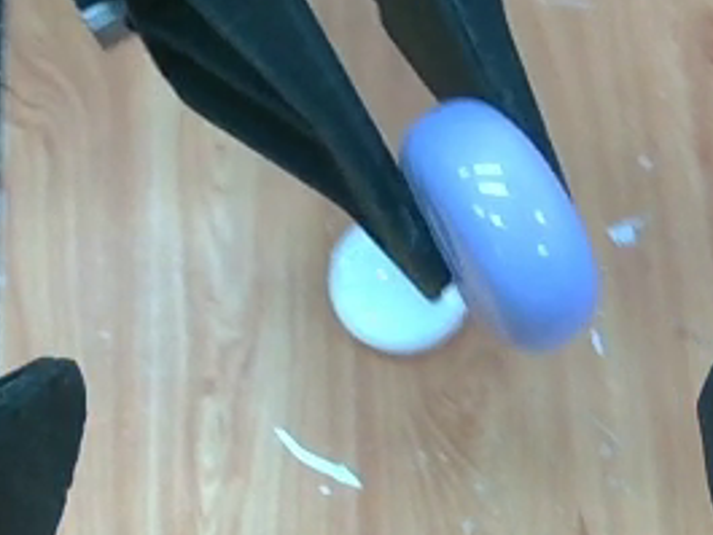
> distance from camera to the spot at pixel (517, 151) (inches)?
Approximately 7.0in
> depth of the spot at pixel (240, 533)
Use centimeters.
Approximately 35.8cm
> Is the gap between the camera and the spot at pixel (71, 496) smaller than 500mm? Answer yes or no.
Yes
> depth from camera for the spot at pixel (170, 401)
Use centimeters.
Approximately 36.8cm
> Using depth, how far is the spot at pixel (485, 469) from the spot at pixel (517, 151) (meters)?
Approximately 0.204m
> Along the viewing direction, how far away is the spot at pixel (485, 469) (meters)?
Approximately 0.361m
